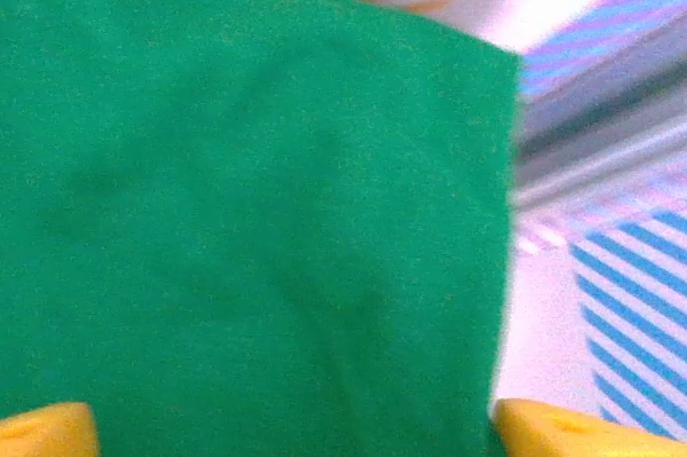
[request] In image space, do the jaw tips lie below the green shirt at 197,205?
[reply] Yep.
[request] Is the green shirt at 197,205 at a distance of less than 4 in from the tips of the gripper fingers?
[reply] Yep.
